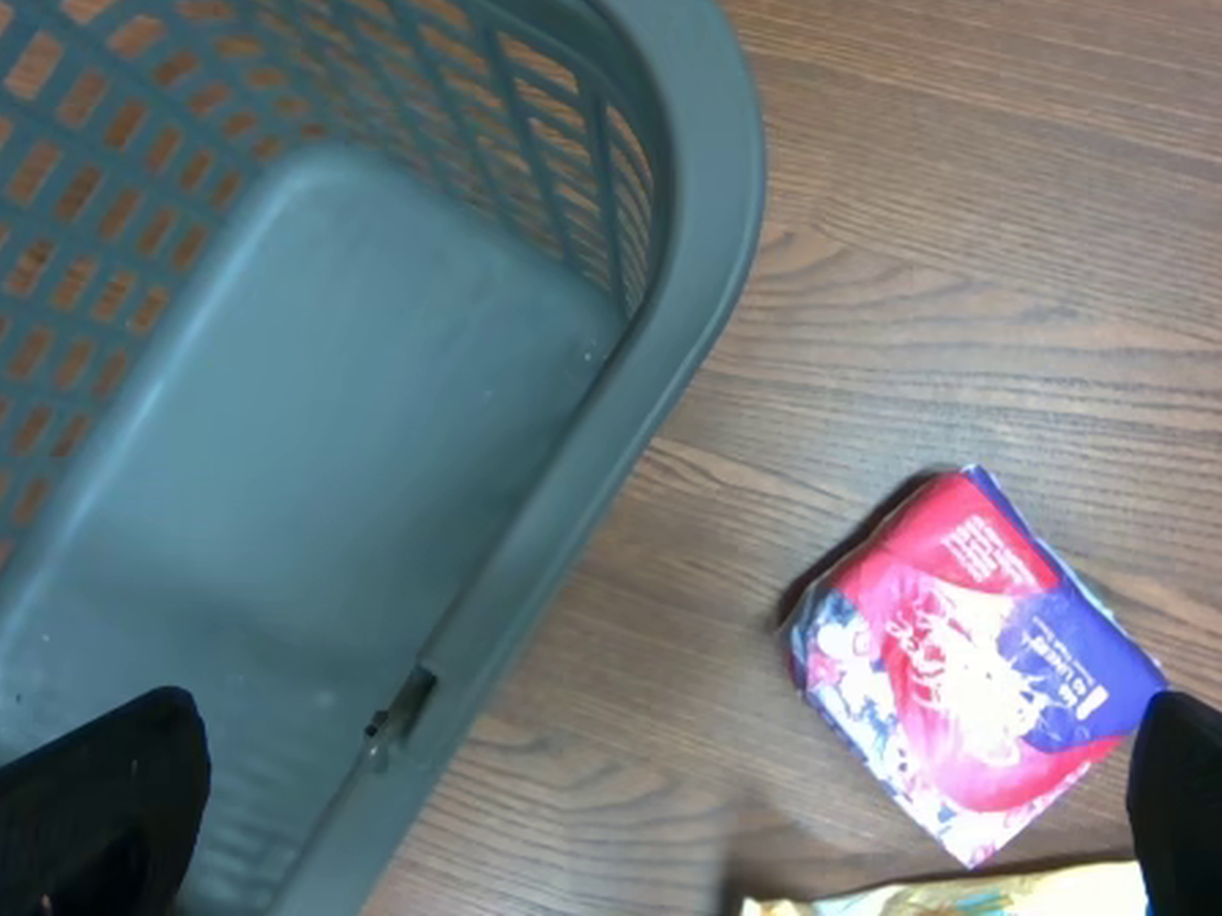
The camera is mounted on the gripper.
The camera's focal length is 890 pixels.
### Is the packet near 969,668's pixel x-coordinate less than half the image width?
no

### If this photo were printed on thin paper and viewed from the printed side, on which side would the grey basket near 272,206 be: left or right?
left

